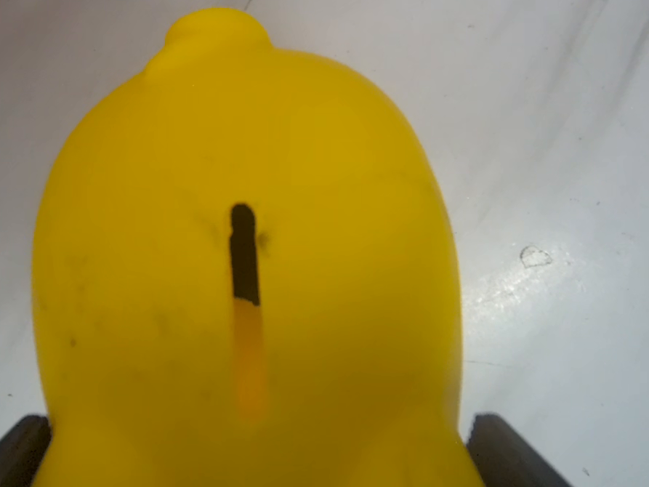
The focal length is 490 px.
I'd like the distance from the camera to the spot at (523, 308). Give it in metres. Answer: The spot at (523, 308) has a depth from the camera of 0.19 m.
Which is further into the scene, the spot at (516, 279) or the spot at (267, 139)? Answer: Of the pair the spot at (516, 279) and the spot at (267, 139), the one farther out is the spot at (516, 279).
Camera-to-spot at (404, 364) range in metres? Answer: The depth of the spot at (404, 364) is 0.08 m.
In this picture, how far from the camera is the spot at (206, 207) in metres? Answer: The spot at (206, 207) lies at roughly 0.07 m from the camera.
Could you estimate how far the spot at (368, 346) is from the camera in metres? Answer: The picture puts the spot at (368, 346) at a depth of 0.08 m.
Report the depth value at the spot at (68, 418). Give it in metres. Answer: The distance from the camera to the spot at (68, 418) is 0.07 m.
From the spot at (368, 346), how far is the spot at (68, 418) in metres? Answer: In the real scene, the spot at (368, 346) and the spot at (68, 418) are separated by 0.05 m, point to point.
